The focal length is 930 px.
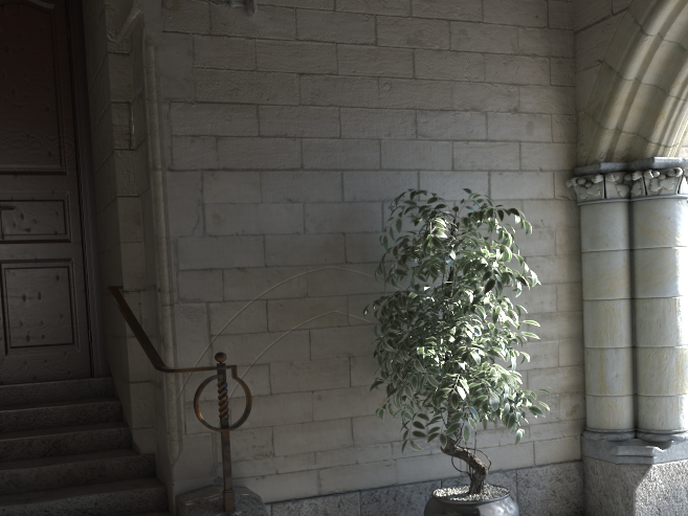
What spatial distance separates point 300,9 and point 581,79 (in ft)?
4.62

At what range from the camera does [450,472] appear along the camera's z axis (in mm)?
4219

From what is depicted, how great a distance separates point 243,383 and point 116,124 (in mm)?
1347

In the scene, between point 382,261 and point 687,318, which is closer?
point 382,261

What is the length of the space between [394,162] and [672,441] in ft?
5.97

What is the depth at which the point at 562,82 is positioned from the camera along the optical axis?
453 cm

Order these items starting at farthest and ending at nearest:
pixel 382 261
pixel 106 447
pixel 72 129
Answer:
pixel 72 129
pixel 106 447
pixel 382 261

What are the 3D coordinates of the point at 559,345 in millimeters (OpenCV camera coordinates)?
(1051, 426, 4467)

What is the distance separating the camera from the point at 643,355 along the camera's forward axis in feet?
14.1

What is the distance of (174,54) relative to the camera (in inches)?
152

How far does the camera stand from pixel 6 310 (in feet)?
15.4

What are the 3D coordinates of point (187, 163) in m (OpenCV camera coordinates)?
(-0.63, -0.38, 3.86)

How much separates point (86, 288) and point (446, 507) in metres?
2.26

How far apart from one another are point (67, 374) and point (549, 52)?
2.88 meters

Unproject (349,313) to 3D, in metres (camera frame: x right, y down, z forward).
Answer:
(0.02, 0.24, 4.08)

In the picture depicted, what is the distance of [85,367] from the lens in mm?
4809

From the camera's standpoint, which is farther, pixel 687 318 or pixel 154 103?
pixel 687 318

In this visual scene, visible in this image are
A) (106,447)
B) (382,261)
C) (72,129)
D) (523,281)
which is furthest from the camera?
(72,129)

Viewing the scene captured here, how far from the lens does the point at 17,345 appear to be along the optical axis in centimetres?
470

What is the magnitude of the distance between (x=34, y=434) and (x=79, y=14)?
213cm

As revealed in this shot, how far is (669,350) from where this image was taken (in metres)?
4.24

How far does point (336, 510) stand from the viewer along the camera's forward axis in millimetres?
3987

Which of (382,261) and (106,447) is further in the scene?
(106,447)
